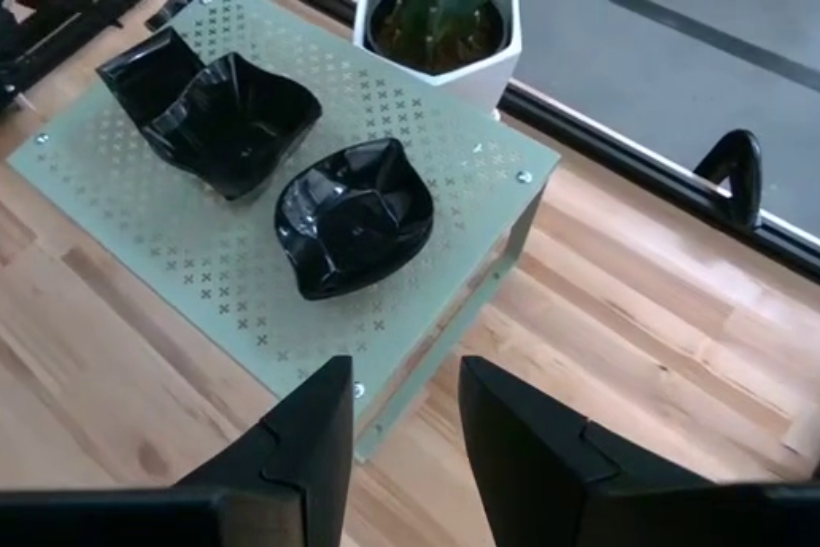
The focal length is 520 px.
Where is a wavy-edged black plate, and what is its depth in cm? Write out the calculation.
Pixel: (356, 212)
Edge pixels: (282, 248), (426, 187)
Apparent size = √((426 − 282)² + (248 − 187)²) = 156 px
True size ≈ 8.9 cm
Depth = focal length × true size / apparent size = 520 × 8.9 / 156 = 29.7 cm
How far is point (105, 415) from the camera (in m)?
0.444
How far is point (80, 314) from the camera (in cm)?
48.5
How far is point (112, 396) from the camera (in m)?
0.450
